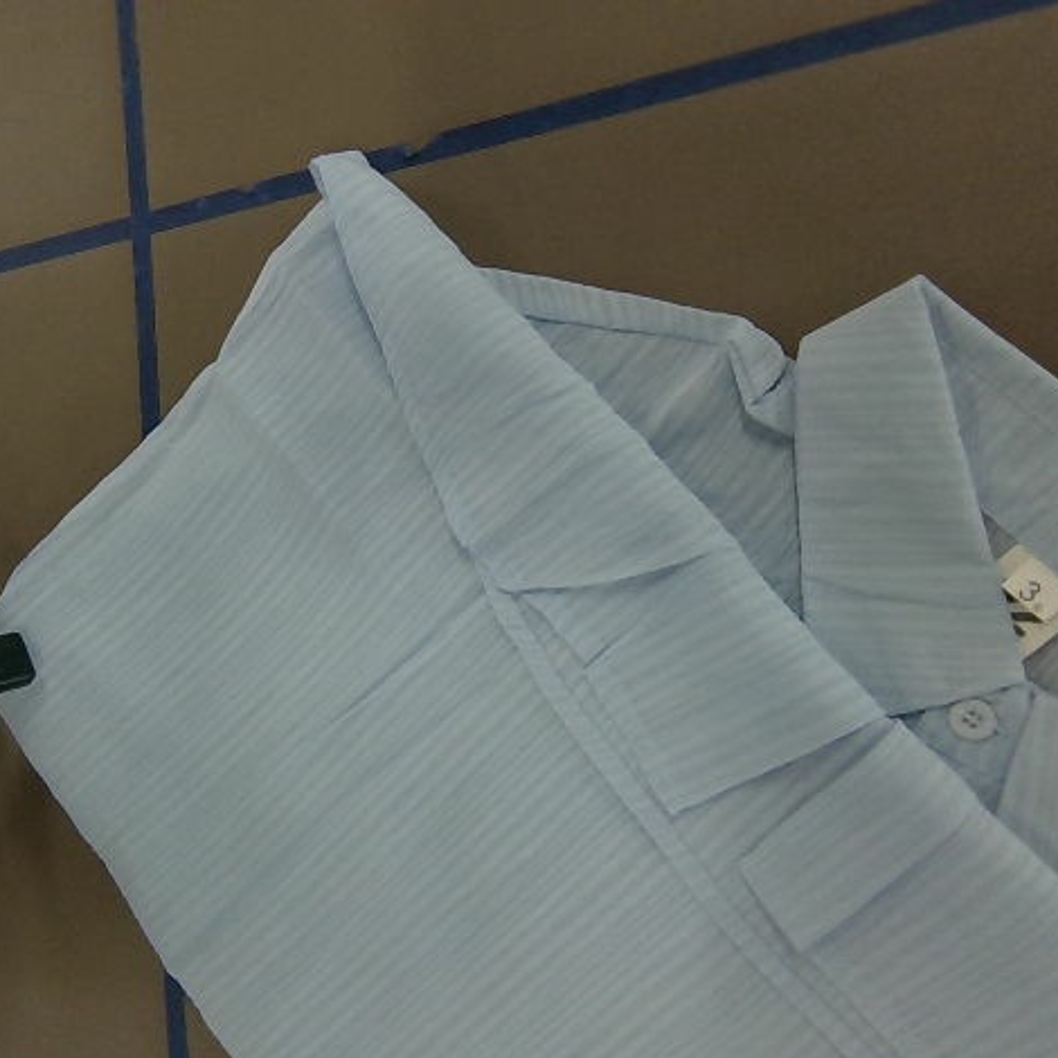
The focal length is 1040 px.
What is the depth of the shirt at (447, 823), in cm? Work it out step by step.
True size ≈ 27.4 cm
Opposite edges: (207, 1017), (789, 548)
Apparent size = √((789 - 207)² + (1017 - 548)²) = 747 px
Depth = focal length × true size / apparent size = 1040 × 27.4 / 747 = 38.1 cm
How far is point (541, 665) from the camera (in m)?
0.36
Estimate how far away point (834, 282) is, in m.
0.33
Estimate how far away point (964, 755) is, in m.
0.30
